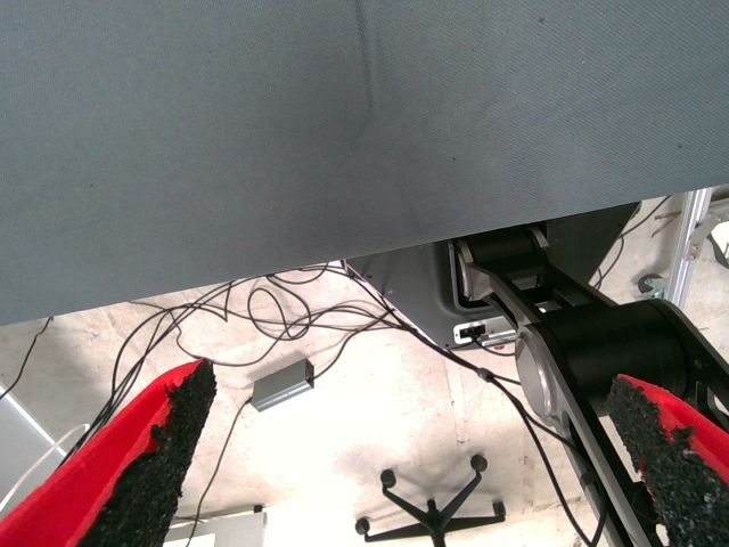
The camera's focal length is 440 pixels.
**Question:** At which pixel can you see a grey box, and how far away, in cm?
**Answer:** <281, 384>, 142.9 cm

